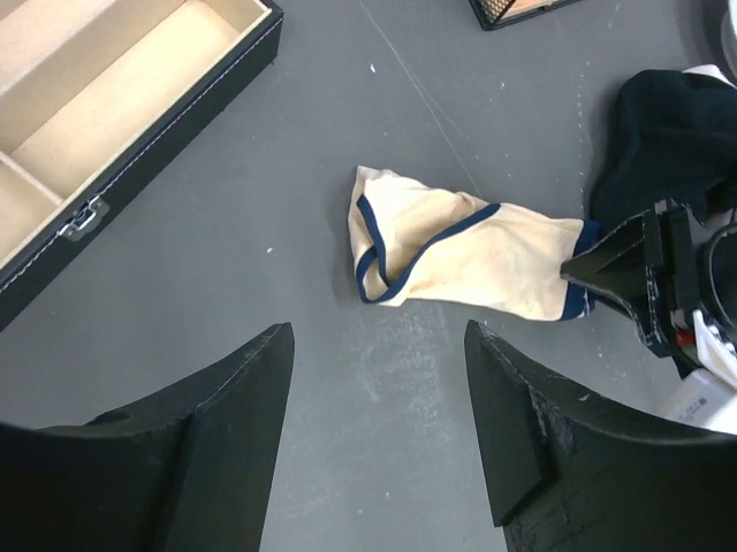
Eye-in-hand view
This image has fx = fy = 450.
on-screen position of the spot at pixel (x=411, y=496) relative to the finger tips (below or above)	below
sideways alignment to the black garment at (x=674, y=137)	right 25.0 centimetres
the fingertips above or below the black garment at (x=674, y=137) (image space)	below
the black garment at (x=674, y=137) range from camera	37.6 centimetres
